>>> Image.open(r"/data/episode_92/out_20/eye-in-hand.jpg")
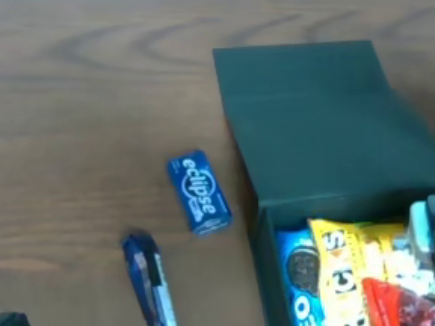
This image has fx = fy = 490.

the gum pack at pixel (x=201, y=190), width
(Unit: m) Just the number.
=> 0.038
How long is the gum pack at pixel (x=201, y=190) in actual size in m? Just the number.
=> 0.080
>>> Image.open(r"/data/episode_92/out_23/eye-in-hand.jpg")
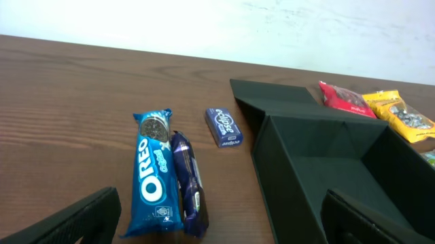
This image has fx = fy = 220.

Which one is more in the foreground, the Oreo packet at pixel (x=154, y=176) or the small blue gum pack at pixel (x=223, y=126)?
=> Oreo packet
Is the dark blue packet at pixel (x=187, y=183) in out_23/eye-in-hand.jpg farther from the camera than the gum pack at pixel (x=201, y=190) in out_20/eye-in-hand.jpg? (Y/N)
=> N
